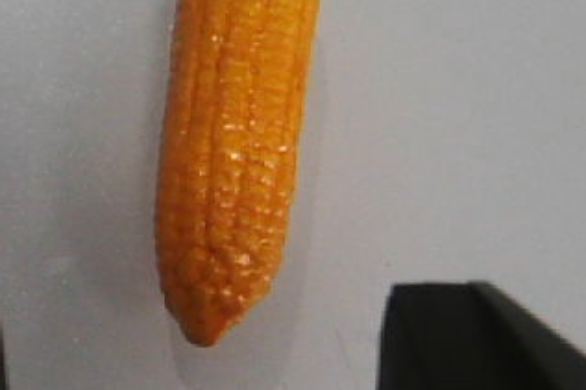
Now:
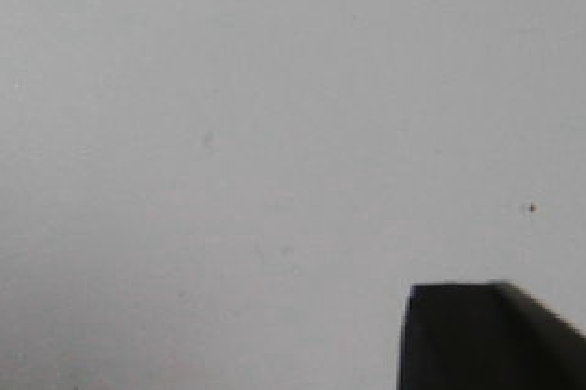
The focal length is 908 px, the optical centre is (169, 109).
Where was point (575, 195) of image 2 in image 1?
out of view
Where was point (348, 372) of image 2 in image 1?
out of view
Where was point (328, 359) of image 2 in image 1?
out of view
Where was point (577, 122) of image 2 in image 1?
out of view
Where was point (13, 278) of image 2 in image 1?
out of view
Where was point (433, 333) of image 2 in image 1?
on the gripper
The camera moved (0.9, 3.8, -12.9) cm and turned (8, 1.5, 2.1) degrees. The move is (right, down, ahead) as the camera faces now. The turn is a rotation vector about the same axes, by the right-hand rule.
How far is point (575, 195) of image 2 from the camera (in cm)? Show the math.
Match in image 1: out of view, so can't triangulate
Depth by eye ≈ 41.7 cm
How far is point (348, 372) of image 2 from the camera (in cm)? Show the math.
Match in image 1: out of view, so can't triangulate
Depth by eye ≈ 36.8 cm
